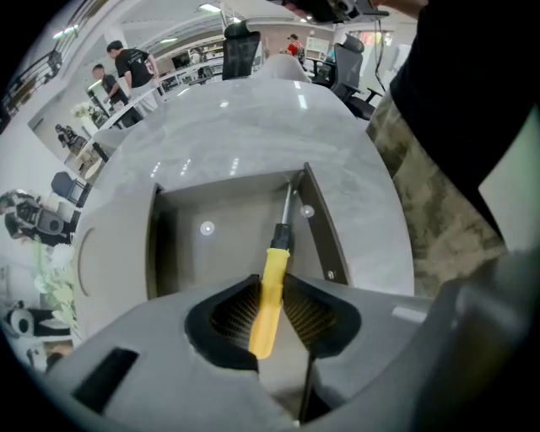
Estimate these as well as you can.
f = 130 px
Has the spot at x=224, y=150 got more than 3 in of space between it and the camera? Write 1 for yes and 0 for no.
1

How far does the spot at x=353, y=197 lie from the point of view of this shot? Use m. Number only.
0.152

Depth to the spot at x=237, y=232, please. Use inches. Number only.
4.9

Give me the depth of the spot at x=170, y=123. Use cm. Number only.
23.0

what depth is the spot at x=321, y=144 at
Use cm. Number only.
19.0

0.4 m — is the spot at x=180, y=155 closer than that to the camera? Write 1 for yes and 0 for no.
1

